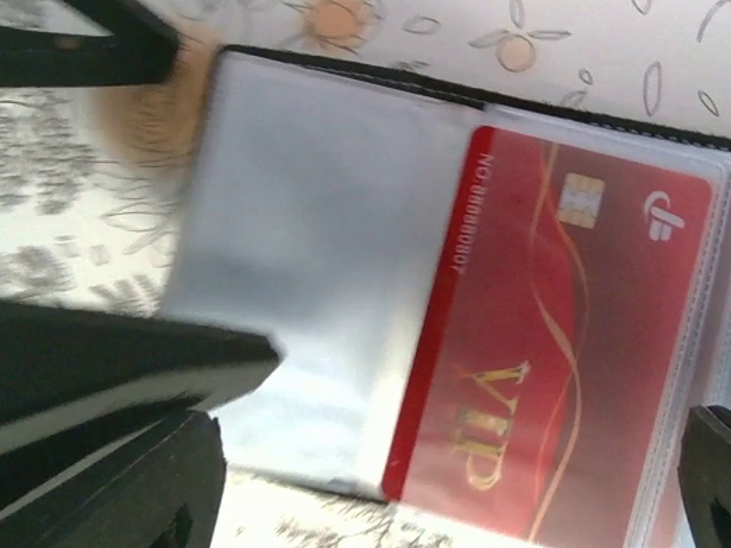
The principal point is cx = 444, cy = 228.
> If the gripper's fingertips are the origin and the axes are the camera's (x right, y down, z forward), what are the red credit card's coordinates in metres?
0.027, -0.032, 0.036
